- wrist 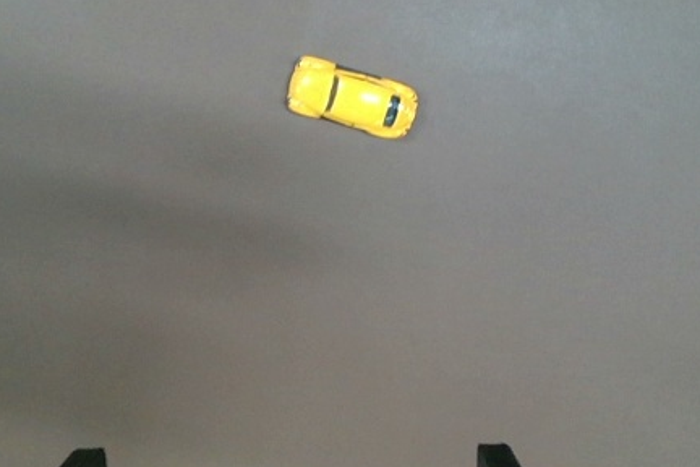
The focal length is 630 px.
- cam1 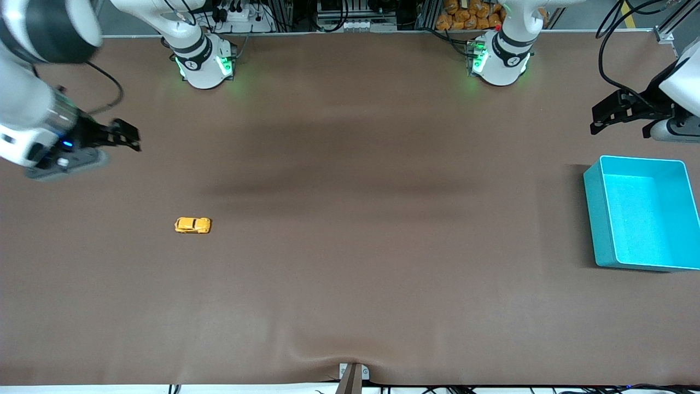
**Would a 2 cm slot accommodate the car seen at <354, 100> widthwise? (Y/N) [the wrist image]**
N

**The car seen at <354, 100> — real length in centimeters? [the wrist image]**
10.5

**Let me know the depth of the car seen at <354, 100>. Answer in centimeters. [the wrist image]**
49.5

